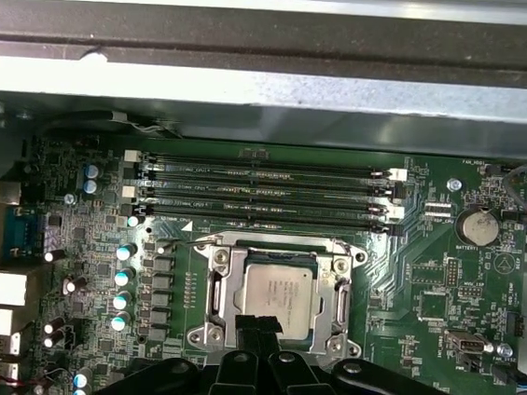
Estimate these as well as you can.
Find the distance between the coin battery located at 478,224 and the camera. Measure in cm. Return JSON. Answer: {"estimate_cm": 20.9}
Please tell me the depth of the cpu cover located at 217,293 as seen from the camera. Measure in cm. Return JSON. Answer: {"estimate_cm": 21.5}
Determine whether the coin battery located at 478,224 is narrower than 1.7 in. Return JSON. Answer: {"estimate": true}
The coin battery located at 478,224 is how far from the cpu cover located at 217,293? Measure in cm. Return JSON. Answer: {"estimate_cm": 15.4}
